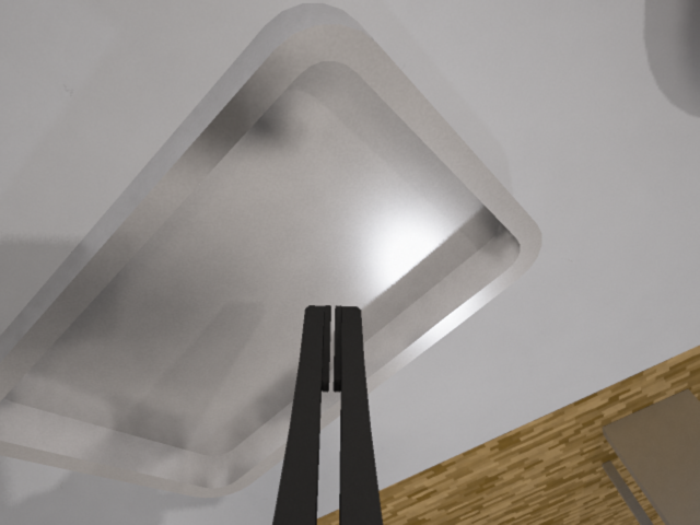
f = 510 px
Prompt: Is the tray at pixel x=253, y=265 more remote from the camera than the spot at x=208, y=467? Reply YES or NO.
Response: NO

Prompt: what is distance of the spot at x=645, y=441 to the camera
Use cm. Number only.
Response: 216.8

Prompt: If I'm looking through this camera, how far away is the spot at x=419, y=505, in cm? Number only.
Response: 234.2

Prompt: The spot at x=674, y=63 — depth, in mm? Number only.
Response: 155

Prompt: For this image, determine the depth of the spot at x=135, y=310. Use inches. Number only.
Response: 6.3

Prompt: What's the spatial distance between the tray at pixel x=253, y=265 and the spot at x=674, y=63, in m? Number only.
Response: 0.143

